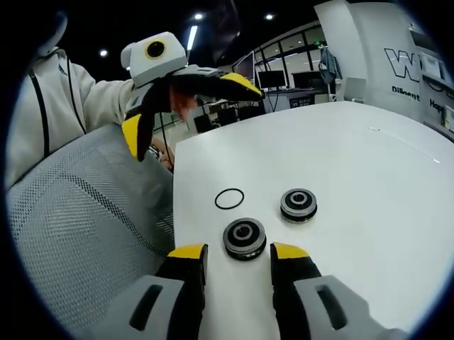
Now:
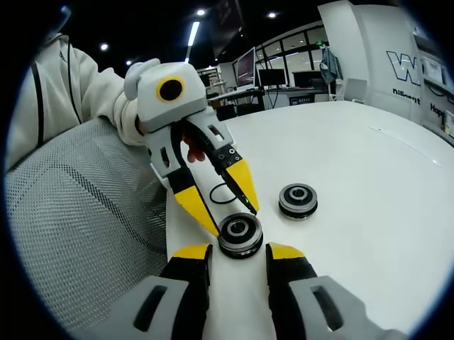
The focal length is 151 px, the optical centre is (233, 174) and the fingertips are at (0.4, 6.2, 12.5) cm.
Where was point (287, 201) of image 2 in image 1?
[288, 206]
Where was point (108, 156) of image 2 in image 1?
[113, 165]
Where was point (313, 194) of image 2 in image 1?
[312, 198]
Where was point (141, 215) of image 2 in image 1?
[147, 220]
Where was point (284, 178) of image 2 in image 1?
[285, 182]
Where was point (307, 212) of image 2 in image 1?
[307, 216]
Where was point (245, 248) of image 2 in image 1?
[250, 250]
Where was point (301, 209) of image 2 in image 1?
[302, 213]
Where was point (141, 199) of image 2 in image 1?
[146, 205]
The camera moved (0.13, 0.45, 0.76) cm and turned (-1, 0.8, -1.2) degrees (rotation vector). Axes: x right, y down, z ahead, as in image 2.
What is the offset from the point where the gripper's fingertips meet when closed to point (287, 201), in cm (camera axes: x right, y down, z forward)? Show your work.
Match in image 1: (288, 206)
Lens distortion: small
Without the rotation = (288, 206) rotated by (1, -0.8, 1.2) degrees = (285, 204)
Parallax in y = 204 − 201 = 3 px, too small to triangulate
Estimated depth ≈ 14.4 cm
Right of the camera ≈ 5.5 cm
Down from the camera ≈ 2.8 cm
Offset = (right, down, depth) − fingertips = (5.5, 2.8, 14.4) − (0.4, 6.2, 12.5) = (5.1, -3.4, 1.9) cm
Between the fingers? no
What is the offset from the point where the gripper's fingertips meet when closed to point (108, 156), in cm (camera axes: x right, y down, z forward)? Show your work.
Match in image 1: (113, 165)
Lens distortion: too large to triangulate
Estimated depth ≈ 17.2 cm
Right of the camera ≈ -19.5 cm
Down from the camera ≈ -2.7 cm
Offset = (right, down, depth) − fingertips = (-19.5, -2.7, 17.2) − (0.4, 6.2, 12.5) = (-19.9, -8.9, 4.7) cm
Between the fingers? no
